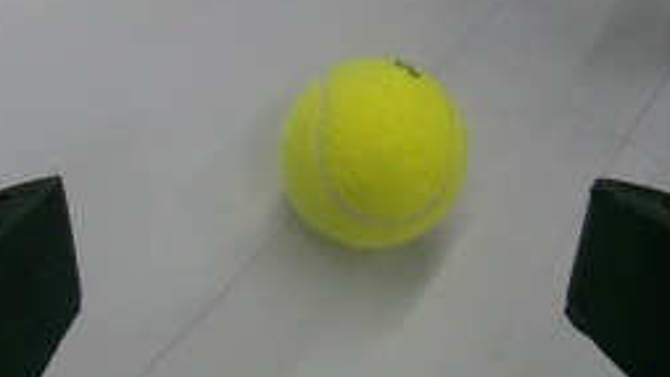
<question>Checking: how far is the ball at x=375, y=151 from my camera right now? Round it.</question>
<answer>About 18 centimetres</answer>
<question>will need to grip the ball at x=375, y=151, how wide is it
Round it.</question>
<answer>About 6 centimetres</answer>
